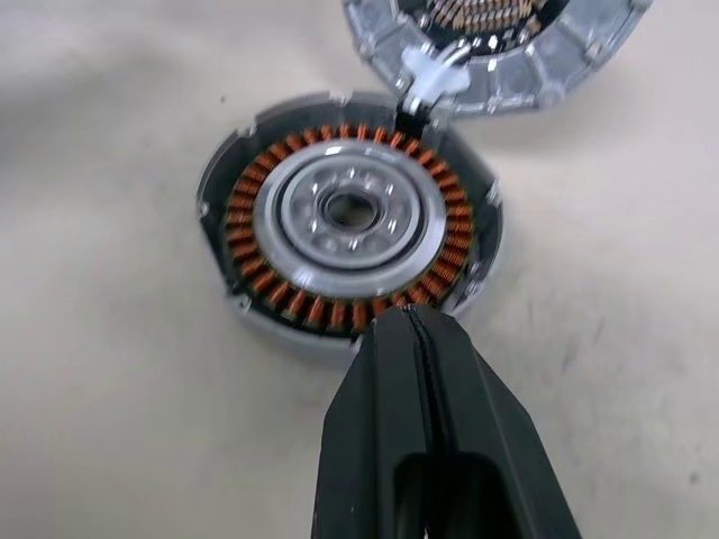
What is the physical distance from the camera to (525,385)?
13.3 cm

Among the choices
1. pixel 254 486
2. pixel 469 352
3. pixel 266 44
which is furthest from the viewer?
pixel 266 44

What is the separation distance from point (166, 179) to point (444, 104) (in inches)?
4.05

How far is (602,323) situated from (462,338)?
0.090 metres

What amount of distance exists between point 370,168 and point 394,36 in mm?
43

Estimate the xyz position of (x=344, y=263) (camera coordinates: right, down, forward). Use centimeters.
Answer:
(-0.3, -0.2, 12.4)

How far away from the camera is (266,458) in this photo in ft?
0.394

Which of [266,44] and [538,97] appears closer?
[538,97]

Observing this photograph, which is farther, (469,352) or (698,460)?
(698,460)

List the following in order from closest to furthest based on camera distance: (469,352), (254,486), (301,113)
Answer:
(469,352), (254,486), (301,113)

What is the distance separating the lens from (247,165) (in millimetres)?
142

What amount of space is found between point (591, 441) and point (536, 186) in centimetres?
9.1

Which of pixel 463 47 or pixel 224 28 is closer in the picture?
pixel 463 47

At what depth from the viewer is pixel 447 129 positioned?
145 mm

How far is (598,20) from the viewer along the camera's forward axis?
0.395 feet

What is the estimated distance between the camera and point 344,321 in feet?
0.390

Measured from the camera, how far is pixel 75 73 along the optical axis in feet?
0.620

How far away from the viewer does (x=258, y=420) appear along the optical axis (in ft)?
0.410

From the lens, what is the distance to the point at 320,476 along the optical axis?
61 millimetres

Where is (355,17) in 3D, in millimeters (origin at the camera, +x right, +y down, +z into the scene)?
(0, -80, 139)

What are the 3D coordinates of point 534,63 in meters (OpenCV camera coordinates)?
(0.053, -0.062, 0.131)

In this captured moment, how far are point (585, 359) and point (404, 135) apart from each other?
0.306 feet
